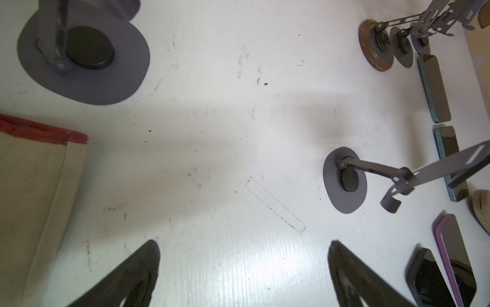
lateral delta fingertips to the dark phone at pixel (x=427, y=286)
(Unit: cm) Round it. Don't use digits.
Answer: twenty-nine centimetres to the right
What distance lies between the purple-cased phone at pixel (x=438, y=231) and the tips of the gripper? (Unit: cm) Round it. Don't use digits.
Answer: forty-two centimetres
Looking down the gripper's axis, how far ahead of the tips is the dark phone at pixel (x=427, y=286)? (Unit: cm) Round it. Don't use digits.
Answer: nine centimetres
